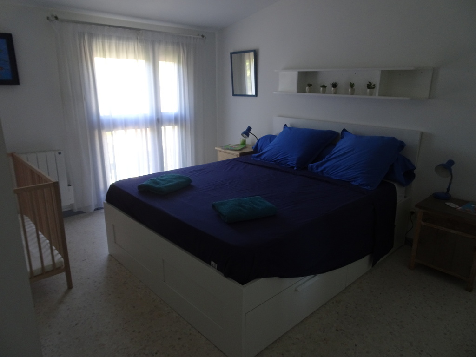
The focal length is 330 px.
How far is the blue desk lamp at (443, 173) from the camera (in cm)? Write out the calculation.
Edge pixels: (448, 159), (444, 200)
Real size ≈ 32.2 cm
Size in pixels = √((448 − 444)² + (200 − 159)²) = 41 px
Depth = focal length × real size / size in pixels = 330 × 32.2 / 41 = 259.2 cm
